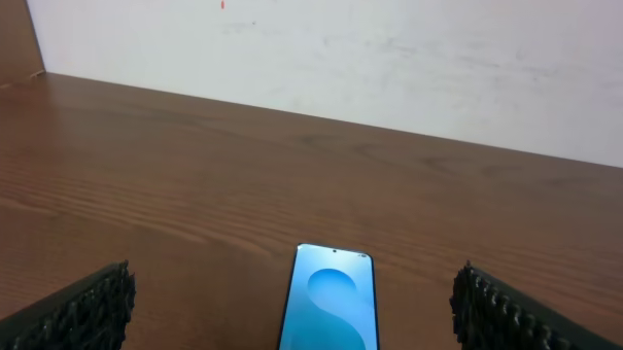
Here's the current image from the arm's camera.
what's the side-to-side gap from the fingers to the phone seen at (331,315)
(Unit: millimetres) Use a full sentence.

Laterally, the phone seen at (331,315) lies away from the gripper tips by 28 mm to the right.

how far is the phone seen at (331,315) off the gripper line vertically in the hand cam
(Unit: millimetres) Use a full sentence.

The vertical component of the phone seen at (331,315)'s offset from the gripper axis, in the wrist image, is 151 mm down.

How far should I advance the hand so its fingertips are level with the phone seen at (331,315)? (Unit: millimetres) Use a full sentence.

In the pointing direction, the distance still to close between the jaws and the phone seen at (331,315) is 114 mm.

